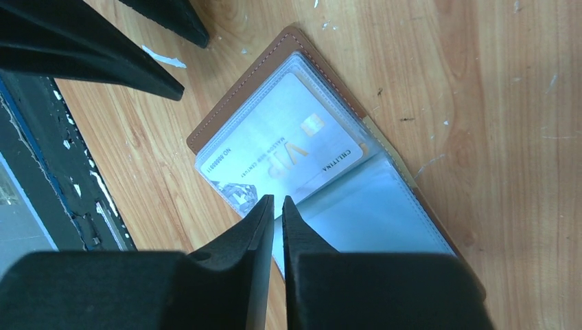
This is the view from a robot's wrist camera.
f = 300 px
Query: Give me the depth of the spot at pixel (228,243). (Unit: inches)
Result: 3.4 in.
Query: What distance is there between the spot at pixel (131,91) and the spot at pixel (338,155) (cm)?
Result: 14.8 cm.
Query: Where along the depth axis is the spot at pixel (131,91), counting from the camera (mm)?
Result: 199 mm.
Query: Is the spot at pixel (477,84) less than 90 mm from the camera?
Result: No.
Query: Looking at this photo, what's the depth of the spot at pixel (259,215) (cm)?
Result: 11.2 cm.
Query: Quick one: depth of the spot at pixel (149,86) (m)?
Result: 0.143 m.
